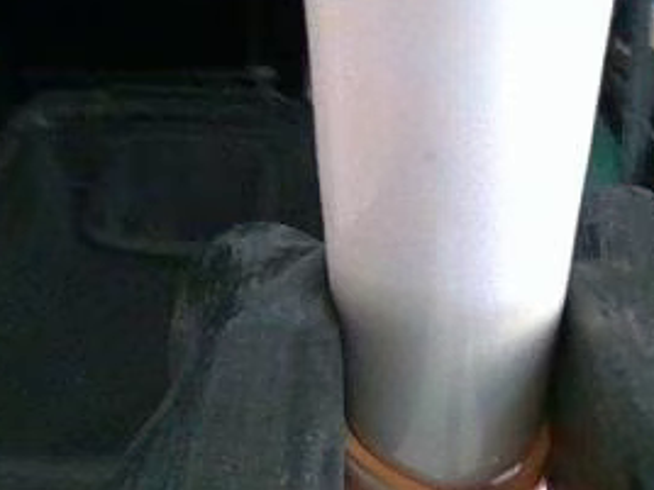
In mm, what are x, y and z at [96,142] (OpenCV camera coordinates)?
(-225, -101, 979)

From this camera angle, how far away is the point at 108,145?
0.976 meters

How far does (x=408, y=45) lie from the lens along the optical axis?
6.5cm

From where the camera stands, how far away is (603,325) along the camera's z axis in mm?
77

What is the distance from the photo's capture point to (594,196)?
0.095 meters

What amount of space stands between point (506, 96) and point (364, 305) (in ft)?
0.074

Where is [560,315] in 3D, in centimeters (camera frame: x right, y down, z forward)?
(1.9, 0.6, 8.3)

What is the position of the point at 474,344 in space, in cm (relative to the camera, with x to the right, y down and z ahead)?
(1.2, 0.8, 8.0)

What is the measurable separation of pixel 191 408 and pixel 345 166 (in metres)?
0.021

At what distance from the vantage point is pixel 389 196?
0.240 ft

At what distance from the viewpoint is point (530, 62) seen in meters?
0.066

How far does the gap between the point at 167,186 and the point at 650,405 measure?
2.906 ft

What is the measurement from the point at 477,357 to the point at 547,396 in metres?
0.011

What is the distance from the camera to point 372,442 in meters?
0.090

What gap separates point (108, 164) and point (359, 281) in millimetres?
902

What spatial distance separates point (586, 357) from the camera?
3.01 inches

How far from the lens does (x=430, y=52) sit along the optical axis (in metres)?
0.065

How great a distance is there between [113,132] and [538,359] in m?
0.945
